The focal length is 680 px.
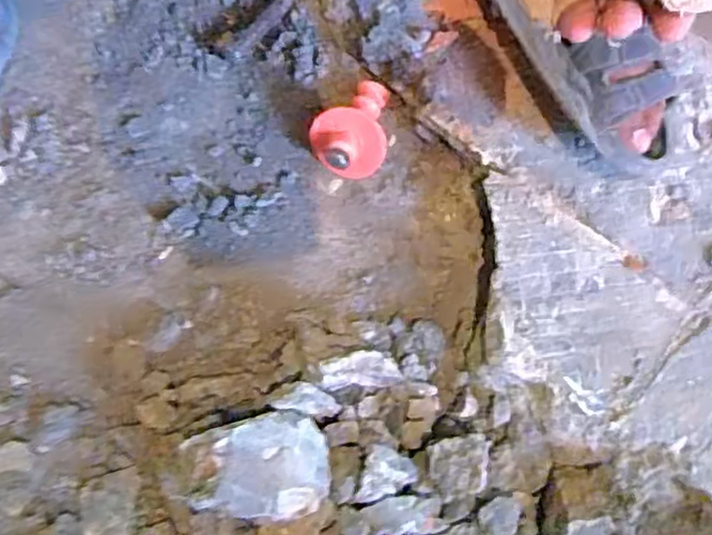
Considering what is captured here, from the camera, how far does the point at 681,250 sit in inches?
24.98

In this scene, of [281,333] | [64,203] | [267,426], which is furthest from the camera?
[64,203]

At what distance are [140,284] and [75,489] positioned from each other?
0.210 metres

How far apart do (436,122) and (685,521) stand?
1.411 ft

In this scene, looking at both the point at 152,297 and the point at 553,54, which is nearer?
the point at 553,54

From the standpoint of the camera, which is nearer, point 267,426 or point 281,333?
point 267,426

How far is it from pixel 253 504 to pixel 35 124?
0.495 m

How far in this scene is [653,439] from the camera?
58.7 cm

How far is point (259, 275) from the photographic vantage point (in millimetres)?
699

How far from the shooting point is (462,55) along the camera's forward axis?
690mm

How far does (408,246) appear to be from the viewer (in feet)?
2.305

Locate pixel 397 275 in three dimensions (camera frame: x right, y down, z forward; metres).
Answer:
(0.041, 0.009, 0.694)

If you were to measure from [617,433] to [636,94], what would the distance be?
290mm

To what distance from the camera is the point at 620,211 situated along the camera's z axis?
64.7cm

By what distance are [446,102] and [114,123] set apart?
0.356 metres

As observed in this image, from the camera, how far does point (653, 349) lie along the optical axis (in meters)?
0.607

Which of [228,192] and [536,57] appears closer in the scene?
[536,57]

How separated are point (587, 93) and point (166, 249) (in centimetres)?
43.0

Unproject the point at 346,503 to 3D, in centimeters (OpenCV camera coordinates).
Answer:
(-0.8, 20.3, 57.8)

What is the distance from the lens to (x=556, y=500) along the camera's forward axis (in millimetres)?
582

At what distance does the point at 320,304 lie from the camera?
0.683 metres

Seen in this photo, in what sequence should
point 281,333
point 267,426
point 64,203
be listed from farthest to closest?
point 64,203, point 281,333, point 267,426

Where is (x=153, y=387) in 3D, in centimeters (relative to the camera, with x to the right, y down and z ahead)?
(-19.4, 11.5, 64.1)
